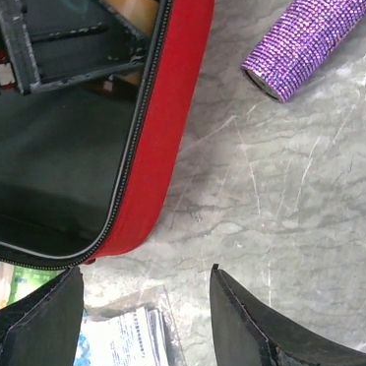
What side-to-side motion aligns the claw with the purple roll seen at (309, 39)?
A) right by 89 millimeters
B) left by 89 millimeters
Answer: A
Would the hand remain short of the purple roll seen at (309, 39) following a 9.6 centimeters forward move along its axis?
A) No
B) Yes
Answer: B
